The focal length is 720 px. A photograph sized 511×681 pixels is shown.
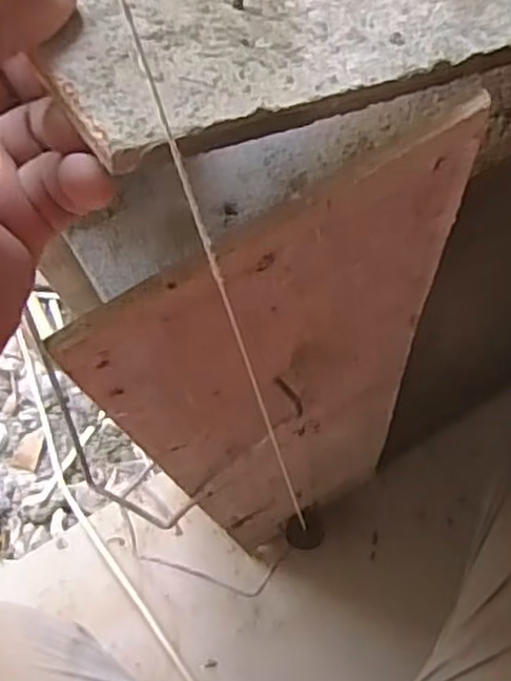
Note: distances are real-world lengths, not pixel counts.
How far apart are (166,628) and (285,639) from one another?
0.136 m

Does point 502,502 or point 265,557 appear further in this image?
point 265,557

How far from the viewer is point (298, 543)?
29.07 inches

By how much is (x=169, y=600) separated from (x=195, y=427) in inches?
20.09

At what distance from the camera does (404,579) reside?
2.600ft

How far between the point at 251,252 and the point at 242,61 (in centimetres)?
5.7

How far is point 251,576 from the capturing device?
0.793 meters

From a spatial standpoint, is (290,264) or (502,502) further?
(502,502)

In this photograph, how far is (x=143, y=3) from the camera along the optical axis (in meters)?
0.232

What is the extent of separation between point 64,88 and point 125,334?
0.255 feet

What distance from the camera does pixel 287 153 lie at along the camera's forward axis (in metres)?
0.338

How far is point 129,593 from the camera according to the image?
0.806 m

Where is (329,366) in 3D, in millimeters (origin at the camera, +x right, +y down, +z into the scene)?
(42, 15, 402)

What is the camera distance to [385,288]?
1.139ft

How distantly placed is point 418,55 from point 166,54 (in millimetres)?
82

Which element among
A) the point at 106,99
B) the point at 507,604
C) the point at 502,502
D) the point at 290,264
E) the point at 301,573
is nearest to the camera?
the point at 106,99

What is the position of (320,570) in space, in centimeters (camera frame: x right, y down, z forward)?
(7.4, 26.5, 79.7)

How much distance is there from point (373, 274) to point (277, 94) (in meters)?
0.119

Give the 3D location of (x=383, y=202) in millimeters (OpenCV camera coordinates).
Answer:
(47, -49, 268)

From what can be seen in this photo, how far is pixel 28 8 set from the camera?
201 millimetres

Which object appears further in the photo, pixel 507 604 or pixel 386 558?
pixel 386 558

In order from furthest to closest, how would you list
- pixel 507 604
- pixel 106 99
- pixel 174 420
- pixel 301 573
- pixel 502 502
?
pixel 301 573, pixel 502 502, pixel 507 604, pixel 174 420, pixel 106 99

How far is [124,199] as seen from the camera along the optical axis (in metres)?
0.341
